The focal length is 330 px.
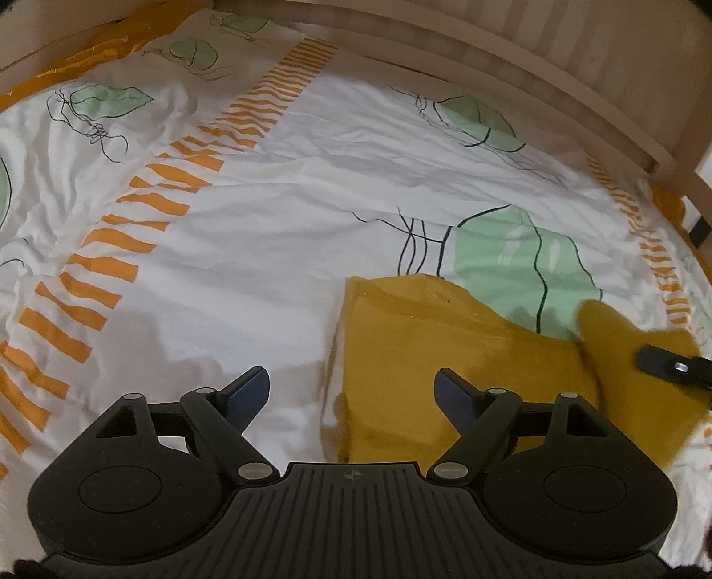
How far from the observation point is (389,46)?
0.763m

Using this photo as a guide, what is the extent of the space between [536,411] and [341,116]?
0.543 m

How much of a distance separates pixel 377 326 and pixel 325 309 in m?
0.041

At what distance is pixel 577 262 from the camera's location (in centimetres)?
38.0

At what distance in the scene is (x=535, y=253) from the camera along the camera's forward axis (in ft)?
1.200

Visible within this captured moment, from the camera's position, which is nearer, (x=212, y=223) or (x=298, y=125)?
(x=212, y=223)

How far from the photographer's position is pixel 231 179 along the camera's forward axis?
1.066 ft

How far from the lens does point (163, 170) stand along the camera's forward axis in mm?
309

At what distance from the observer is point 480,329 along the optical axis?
10.96 inches

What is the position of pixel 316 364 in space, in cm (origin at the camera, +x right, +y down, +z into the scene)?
(-2.5, 4.5, 22.3)

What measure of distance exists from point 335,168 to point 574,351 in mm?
340

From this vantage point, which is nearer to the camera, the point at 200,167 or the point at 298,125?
the point at 200,167

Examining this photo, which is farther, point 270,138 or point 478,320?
point 270,138

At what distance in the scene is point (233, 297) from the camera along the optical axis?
240 mm

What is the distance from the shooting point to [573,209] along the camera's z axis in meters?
0.473

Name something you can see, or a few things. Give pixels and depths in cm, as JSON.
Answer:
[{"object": "mustard-yellow knit garment", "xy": [445, 347], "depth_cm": 25.6}, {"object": "pale wooden slatted bed rail", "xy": [534, 76], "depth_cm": 76.0}, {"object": "bedsheet", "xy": [276, 231], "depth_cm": 29.5}]

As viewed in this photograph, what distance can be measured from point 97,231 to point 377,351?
287 mm

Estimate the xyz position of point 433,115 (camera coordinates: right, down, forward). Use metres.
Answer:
(0.169, -0.382, 0.602)
